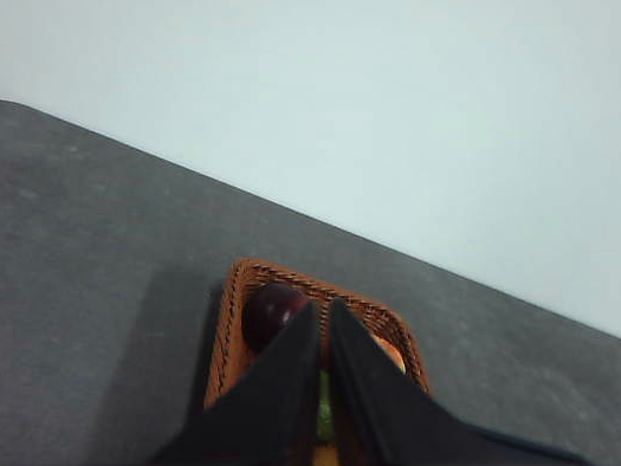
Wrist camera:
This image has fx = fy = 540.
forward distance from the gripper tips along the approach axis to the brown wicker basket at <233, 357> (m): 0.225
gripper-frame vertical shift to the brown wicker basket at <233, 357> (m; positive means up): -0.187
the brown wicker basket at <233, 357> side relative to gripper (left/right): left
